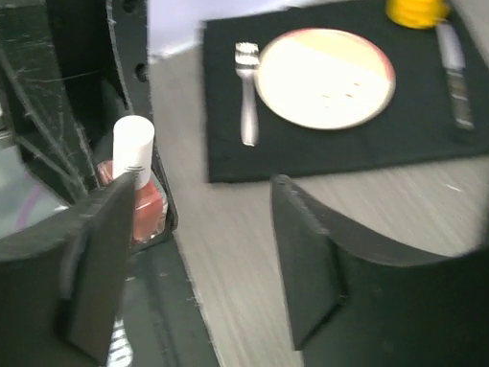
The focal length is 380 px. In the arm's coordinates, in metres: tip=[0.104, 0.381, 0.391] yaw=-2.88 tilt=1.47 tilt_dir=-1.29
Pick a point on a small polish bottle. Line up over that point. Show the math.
Small polish bottle: at (134, 131)
Spot straight below the gripper: (254, 321)
Offset right in the picture ≈ -0.023 m
Offset up in the picture ≈ 0.011 m
Picture right, in the arm's axes = (cos(yaw), sin(yaw)) = (cos(-2.88), sin(-2.88)) = (-0.966, -0.259)
Picture up, in the arm's axes = (-sin(yaw), cos(yaw)) = (0.259, -0.966)
Move = offset right × picture right + offset up × picture up = -0.023 × (-0.966, -0.259) + 0.011 × (0.259, -0.966) = (0.025, -0.005) m
Goal = tip + move = (0.104, 0.381) + (0.025, -0.005) = (0.129, 0.376) m
Length of the move = √(0.025² + (-0.005)²) = 0.025 m
Lined up to begin with (within 0.02 m)? 0.025 ≥ 0.02, so no
